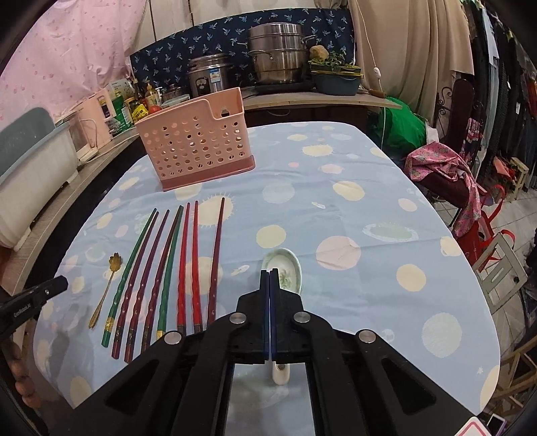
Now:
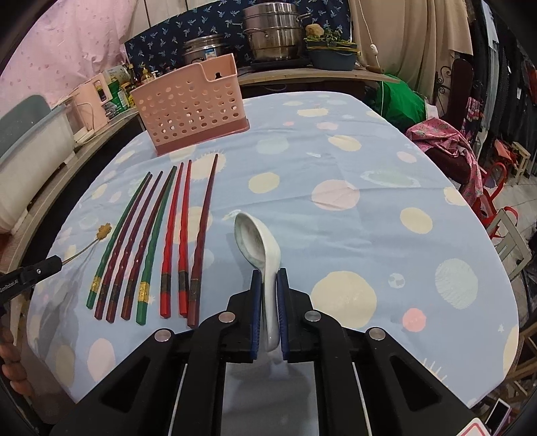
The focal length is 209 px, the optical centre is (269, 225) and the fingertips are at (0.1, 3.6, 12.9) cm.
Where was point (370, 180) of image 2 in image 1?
[371, 235]
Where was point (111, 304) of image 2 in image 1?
[129, 347]
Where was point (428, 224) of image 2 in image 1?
[422, 281]
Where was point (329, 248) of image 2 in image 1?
[330, 309]
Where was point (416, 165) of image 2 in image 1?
[415, 214]
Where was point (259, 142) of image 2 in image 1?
[266, 187]
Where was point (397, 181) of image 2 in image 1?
[397, 235]
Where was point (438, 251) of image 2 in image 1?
[428, 306]
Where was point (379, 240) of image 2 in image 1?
[375, 299]
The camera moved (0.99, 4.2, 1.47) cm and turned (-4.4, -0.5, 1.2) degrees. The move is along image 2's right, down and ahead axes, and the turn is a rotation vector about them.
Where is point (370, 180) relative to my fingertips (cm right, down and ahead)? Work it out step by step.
In image 1: (371, 235)
Lens distortion: too large to triangulate
Depth ≈ 20.6 cm
Right of the camera ≈ 11.0 cm
Down from the camera ≈ -4.9 cm
From the fingertips = (right, down, depth) − fingertips = (11.0, -4.9, 20.6) − (0.1, 3.6, 12.9) = (10.9, -8.5, 7.7) cm
Would the fingertips close on that exact spot? no
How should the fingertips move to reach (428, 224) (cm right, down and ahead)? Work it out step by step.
In image 1: (422, 281)
Lens distortion: too large to triangulate
Depth ≈ 15.6 cm
Right of the camera ≈ 15.1 cm
Down from the camera ≈ -0.1 cm
From the fingertips = (right, down, depth) − fingertips = (15.1, -0.1, 15.6) − (0.1, 3.6, 12.9) = (15.0, -3.7, 2.7) cm
Would the fingertips close on that exact spot? no
